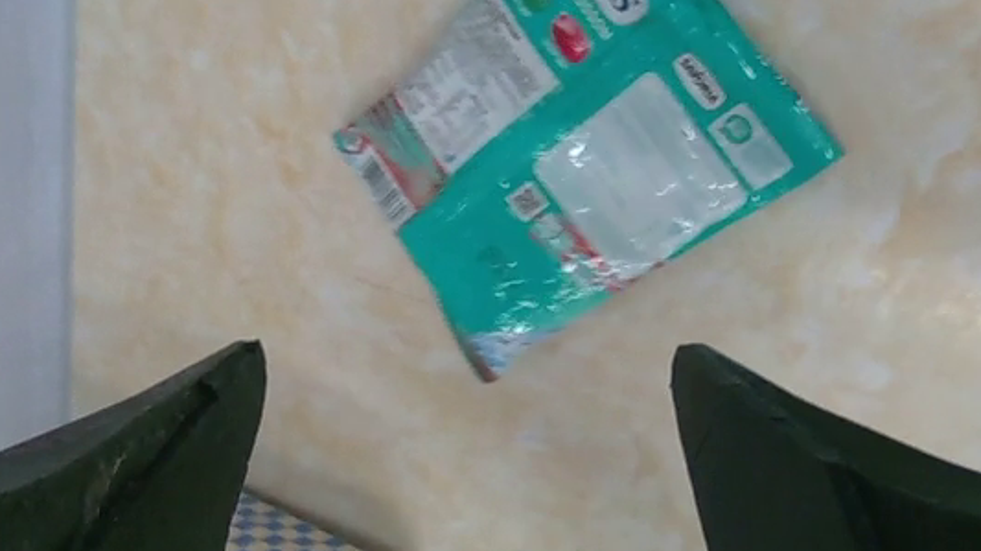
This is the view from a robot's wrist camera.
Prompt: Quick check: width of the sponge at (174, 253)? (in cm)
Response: I'd need a view that shows the sponge, and this one doesn't.

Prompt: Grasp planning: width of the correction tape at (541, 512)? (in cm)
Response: There isn't a correction tape in this view.

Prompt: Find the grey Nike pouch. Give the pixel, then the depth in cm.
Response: I can't answer that: there isn't a grey Nike pouch in the photo.

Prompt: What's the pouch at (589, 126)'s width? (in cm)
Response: 15.4 centimeters

